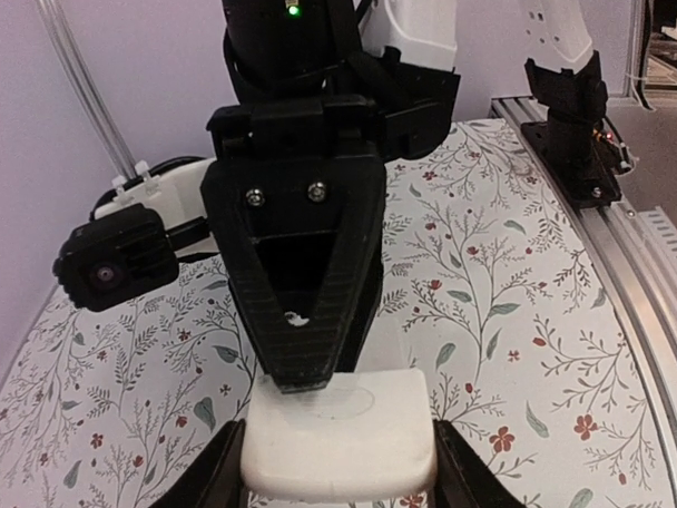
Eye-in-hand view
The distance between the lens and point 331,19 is 0.176 m.
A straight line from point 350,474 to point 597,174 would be 0.437 m long.
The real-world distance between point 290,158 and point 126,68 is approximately 0.659 m.
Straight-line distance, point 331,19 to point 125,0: 0.575 m.
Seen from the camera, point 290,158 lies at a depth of 0.137 m.
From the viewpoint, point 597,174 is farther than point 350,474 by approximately 0.286 m.
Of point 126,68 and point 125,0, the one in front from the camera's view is point 125,0.
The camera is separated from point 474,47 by 0.537 m.
